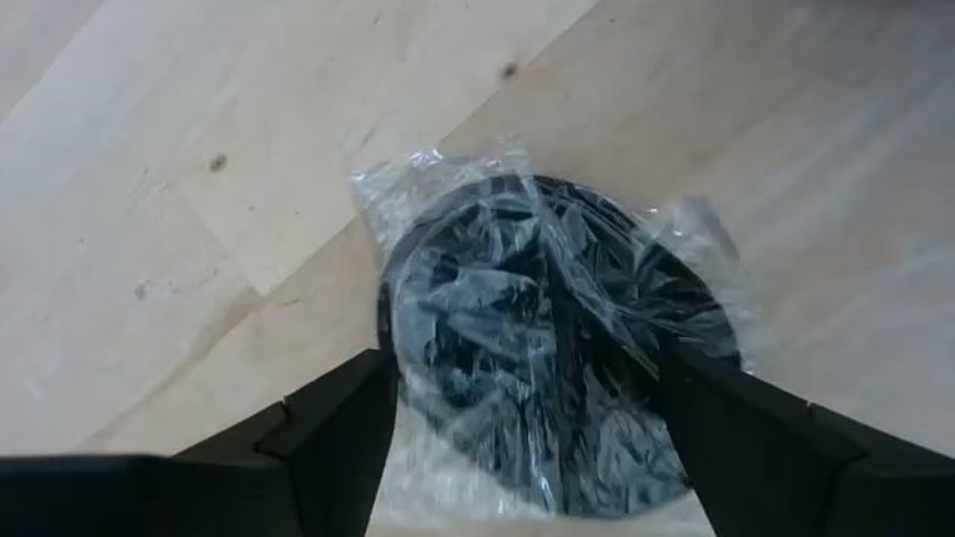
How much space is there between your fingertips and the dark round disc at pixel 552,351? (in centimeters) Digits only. 0.6
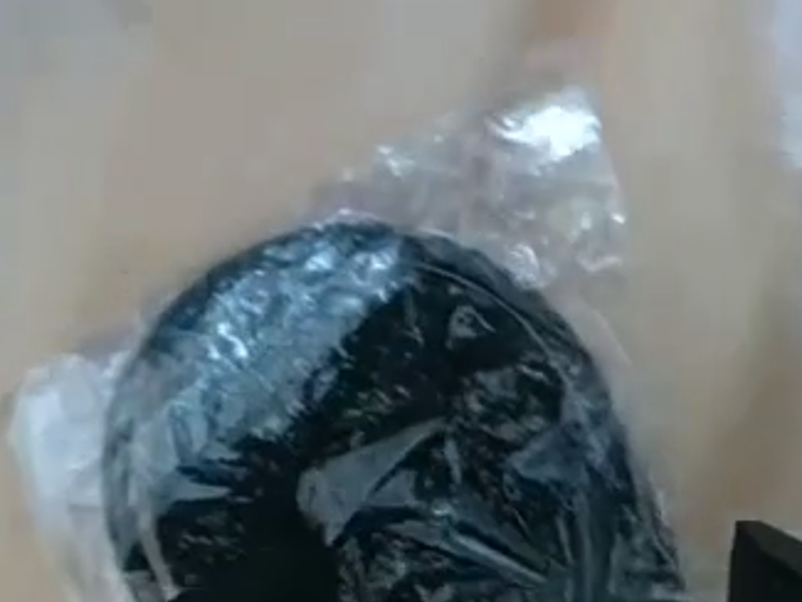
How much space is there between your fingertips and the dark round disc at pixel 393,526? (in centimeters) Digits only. 1.9
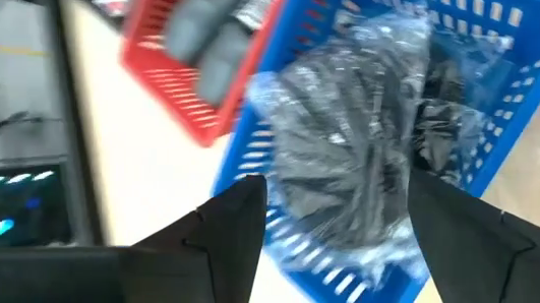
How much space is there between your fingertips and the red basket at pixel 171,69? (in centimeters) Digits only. 16.8
